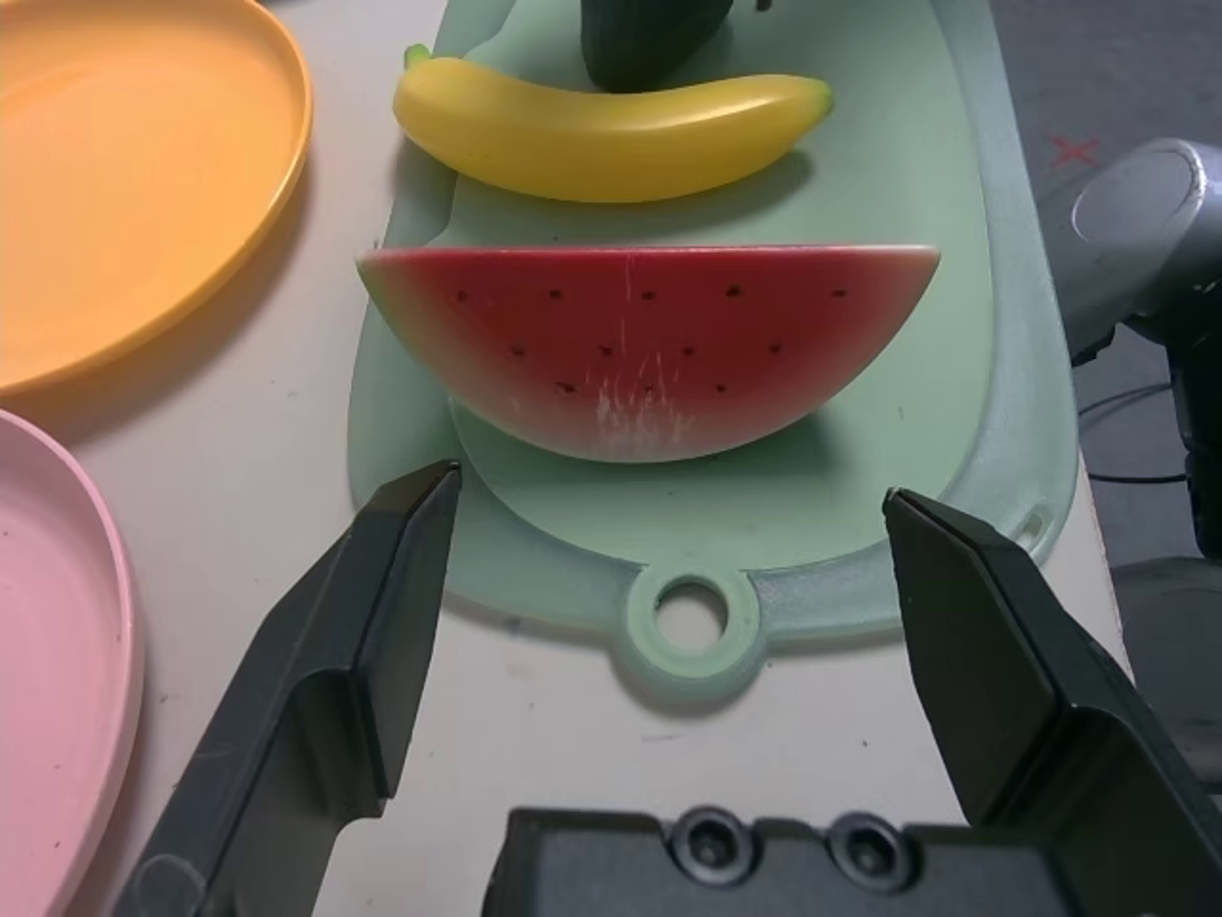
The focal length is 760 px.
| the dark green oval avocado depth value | 268 millimetres. |
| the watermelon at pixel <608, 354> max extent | 105 millimetres. |
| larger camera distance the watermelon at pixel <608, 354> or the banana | The banana. |
